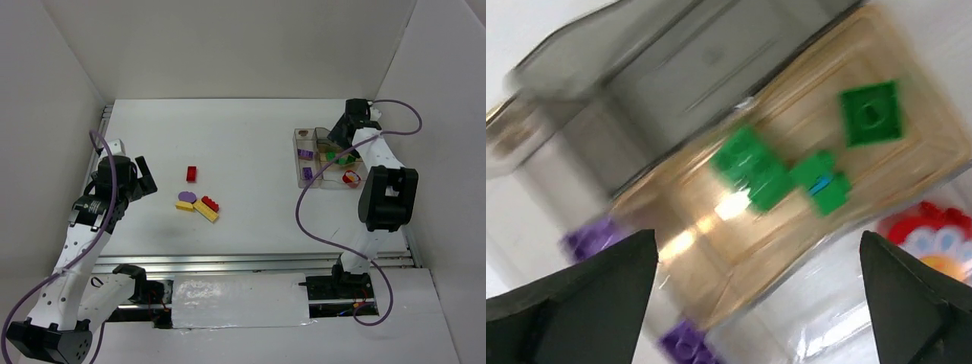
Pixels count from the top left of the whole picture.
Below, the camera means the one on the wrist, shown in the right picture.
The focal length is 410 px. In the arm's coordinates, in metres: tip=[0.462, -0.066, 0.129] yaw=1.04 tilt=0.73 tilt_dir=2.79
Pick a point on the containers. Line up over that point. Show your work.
Containers: pixel (722, 34)
Spot straight below the gripper: (790, 196)
Gap right in the picture ≈ -0.043 m
Gap up in the picture ≈ 0.094 m
Picture right, in the arm's axes = (cos(yaw), sin(yaw)) = (cos(1.04), sin(1.04)) = (0.506, 0.862)
Picture up, in the arm's axes = (-sin(yaw), cos(yaw)) = (-0.862, 0.506)
Move = gap right * picture right + gap up * picture up = -0.043 * (0.506, 0.862) + 0.094 * (-0.862, 0.506) = (-0.103, 0.010) m
Target = tip + move = (0.462, -0.066) + (-0.103, 0.010) = (0.359, -0.056) m
Length of the move = sqrt((-0.103)^2 + 0.010^2) = 0.103 m
Lined up already (within 0.02 m)? 0.103 >= 0.02, so no
